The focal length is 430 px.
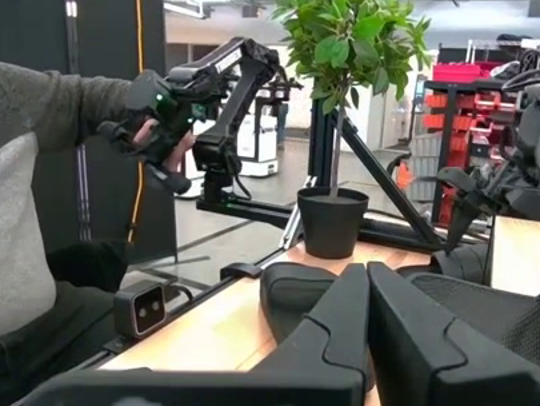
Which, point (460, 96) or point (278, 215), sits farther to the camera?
point (460, 96)

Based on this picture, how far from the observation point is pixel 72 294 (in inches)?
35.03

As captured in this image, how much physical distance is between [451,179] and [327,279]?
21.3cm

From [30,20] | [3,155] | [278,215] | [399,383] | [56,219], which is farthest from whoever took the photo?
[56,219]

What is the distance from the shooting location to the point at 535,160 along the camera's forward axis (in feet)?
1.53

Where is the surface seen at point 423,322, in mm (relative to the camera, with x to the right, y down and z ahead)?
(25, 20, 68)

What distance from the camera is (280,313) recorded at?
466 mm

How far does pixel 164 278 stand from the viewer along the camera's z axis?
2.37 meters

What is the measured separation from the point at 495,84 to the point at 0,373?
195.1cm

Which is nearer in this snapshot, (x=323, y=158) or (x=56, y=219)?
(x=323, y=158)

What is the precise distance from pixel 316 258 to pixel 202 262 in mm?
1972

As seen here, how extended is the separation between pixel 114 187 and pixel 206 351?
75.95 inches

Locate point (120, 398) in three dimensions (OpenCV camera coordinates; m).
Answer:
(-0.012, 0.016, 0.036)

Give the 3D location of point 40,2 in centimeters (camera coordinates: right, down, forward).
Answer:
(-88.7, -78.5, 179.5)

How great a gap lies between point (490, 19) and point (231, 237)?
314.1 cm

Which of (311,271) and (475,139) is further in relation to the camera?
(475,139)

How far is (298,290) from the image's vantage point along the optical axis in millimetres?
469

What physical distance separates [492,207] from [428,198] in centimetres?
192.3

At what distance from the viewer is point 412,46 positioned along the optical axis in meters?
0.58

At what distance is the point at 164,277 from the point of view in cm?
238.2

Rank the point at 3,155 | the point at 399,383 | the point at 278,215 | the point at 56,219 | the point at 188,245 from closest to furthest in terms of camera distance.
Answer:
the point at 399,383, the point at 3,155, the point at 278,215, the point at 56,219, the point at 188,245

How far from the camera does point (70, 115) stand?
73.4 cm

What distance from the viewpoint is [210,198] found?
92.3 centimetres
